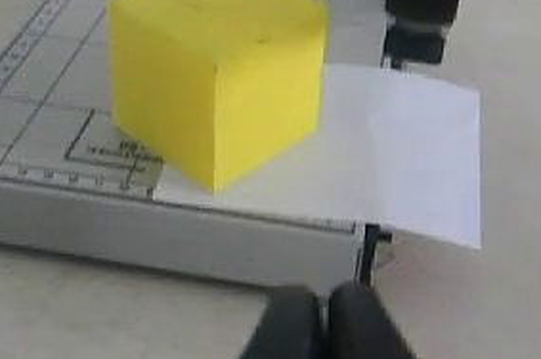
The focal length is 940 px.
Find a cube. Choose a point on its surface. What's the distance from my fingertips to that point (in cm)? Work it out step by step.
Where the fingertips would meet: pixel (325, 355), depth ≈ 12.1 cm
Cube: pixel (216, 44), depth ≈ 34.1 cm
Forward = object depth − fingertip depth = 34.1 − 12.1 = 22.0 cm
Right of the fingertips ≈ -3.9 cm
Down from the fingertips ≈ -4.9 cm
Straight-line distance = √(forward² + right² + down²) = √(22.0² + (-3.9)² + (-4.9)²) = 22.9 cm
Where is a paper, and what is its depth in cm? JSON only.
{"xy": [392, 153], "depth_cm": 39.4}
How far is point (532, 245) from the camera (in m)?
0.409
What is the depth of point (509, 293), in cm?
38.6
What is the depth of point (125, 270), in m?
0.381
